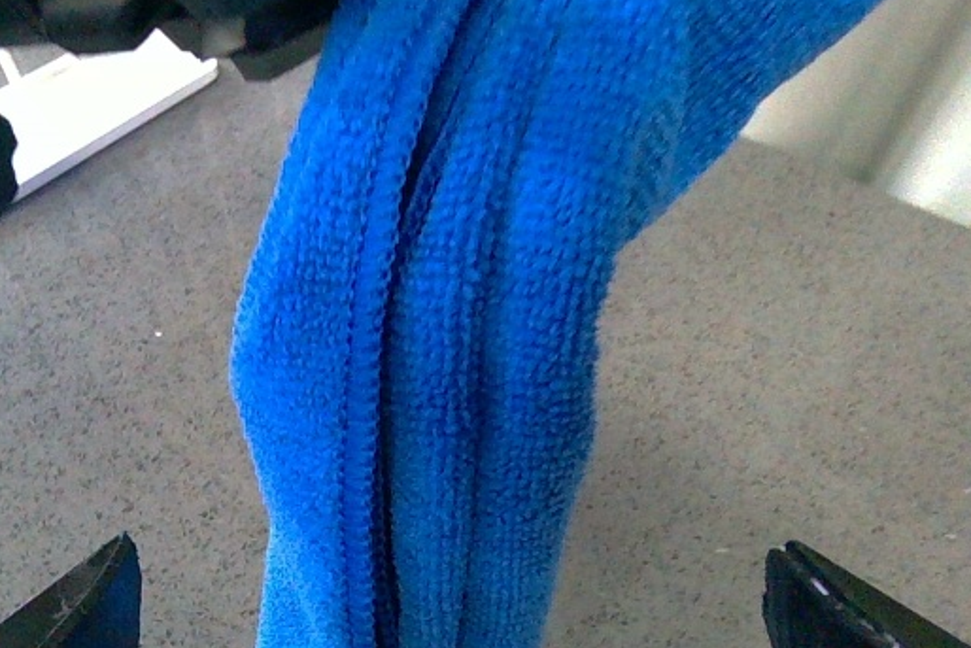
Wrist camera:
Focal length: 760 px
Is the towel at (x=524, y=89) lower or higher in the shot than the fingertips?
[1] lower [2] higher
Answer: 2
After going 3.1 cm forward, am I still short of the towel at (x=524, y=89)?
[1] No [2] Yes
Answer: 1
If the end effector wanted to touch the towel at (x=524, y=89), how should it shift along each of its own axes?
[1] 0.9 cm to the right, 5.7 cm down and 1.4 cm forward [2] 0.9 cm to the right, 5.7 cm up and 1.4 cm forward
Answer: 2
